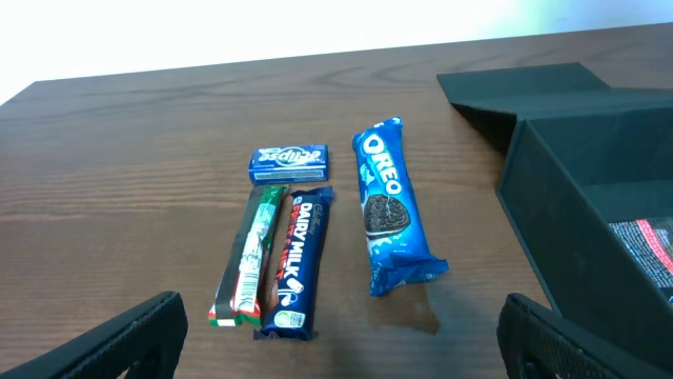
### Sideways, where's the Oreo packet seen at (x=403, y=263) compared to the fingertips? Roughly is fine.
It's 4 cm to the right.

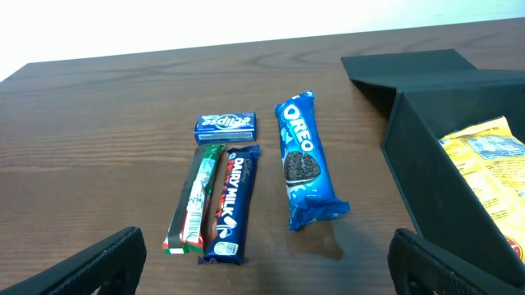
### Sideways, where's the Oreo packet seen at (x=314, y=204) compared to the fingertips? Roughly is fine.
It's 4 cm to the right.

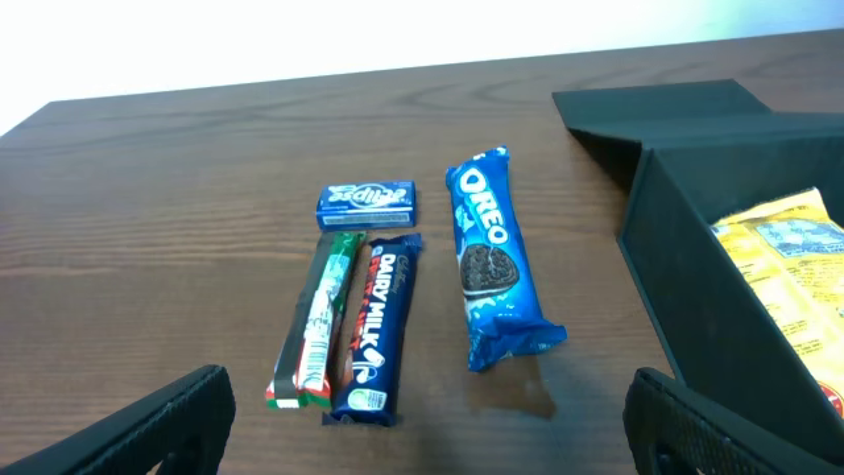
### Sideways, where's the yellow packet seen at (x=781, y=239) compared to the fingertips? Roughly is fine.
It's 21 cm to the right.

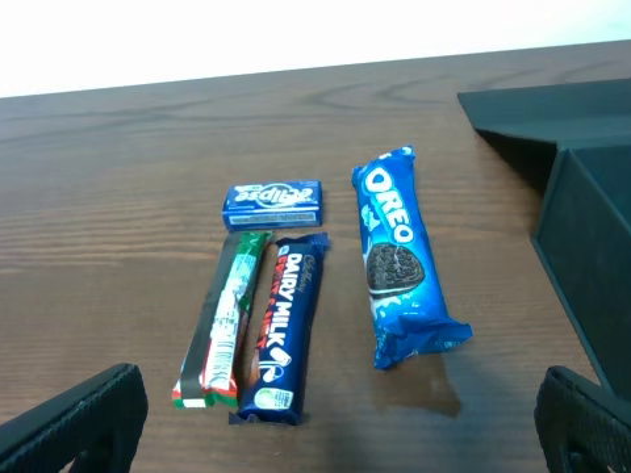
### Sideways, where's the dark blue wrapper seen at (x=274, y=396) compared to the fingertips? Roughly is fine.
It's 3 cm to the left.

